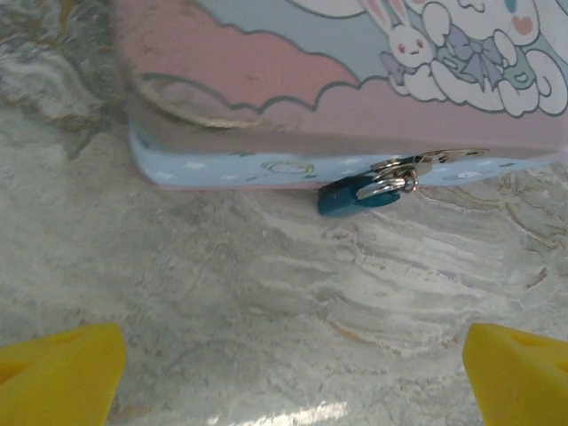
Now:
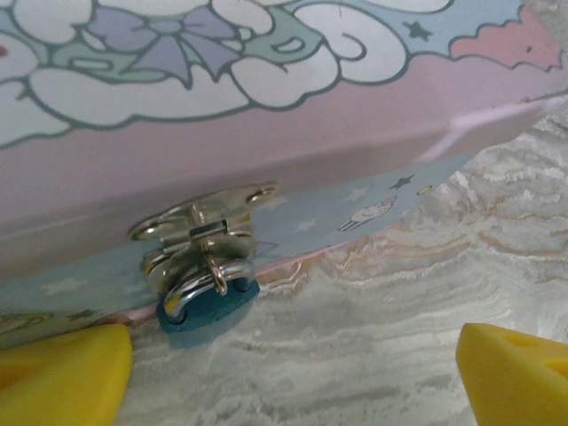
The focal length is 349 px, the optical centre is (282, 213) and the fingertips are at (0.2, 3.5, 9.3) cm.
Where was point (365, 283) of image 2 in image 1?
[431, 200]
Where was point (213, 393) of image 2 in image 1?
[334, 223]
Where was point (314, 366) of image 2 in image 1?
[389, 233]
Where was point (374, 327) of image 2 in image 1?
[427, 228]
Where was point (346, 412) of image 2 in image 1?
[397, 265]
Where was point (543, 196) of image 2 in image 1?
[554, 199]
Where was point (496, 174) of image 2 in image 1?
[533, 171]
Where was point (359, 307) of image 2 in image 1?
[423, 213]
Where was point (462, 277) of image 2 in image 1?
[485, 224]
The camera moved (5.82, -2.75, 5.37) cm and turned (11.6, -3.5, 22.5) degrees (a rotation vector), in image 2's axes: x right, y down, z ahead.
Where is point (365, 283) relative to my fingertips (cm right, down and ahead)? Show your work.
Same point in image 1: (431, 200)
Lens distortion: small
With the camera's turn undone = (431, 200) rotated by (-11.6, 3.5, -22.5) degrees = (453, 208)
Disparity in x = 453 - 365 = 88 px
Pixels from centre = 453 - 282 = 171 px
Depth = (focal length * move right - pixels from centre * move ahead) / disparity = (349 * 5.82 - 171 * 5.37) / 88 = (2031.18 - 918.27) / 88 = 1112.91 / 88 = 12.6 cm
Right of the camera = (x - centre x) * depth / focal length = (365 - 282) * 12.6 / 349 = 3.0 cm
Down from the camera = (y - centre y) * depth / focal length = (283 - 213) * 12.6 / 349 = 2.5 cm
From the fingertips = (right, down, depth) - fingertips = (3.0, 2.5, 12.6) - (0.2, 3.5, 9.3) = (2.8, -1.0, 3.3) cm
Between the fingers? no
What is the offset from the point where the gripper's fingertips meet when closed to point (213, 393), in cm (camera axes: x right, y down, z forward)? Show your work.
Same point in image 1: (334, 223)
Lens distortion: small
With the camera's turn undone = (334, 223) rotated by (-11.6, 3.5, -22.5) degrees = (371, 268)
Disparity in x = 371 - 213 = 158 px
Pixels from centre = 371 - 282 = 89 px
Depth = (focal length * move right - pixels from centre * move ahead) / disparity = (349 * 5.82 - 89 * 5.37) / 158 = (2031.18 - 477.93) / 158 = 1553.25 / 158 = 9.8 cm
Right of the camera = (x - centre x) * depth / focal length = (213 - 282) * 9.8 / 349 = -1.9 cm
Down from the camera = (y - centre y) * depth / focal length = (393 - 213) * 9.8 / 349 = 5.1 cm
From the fingertips = (right, down, depth) - fingertips = (-1.9, 5.1, 9.8) - (0.2, 3.5, 9.3) = (-2.1, 1.6, 0.5) cm
Between the fingers? maybe
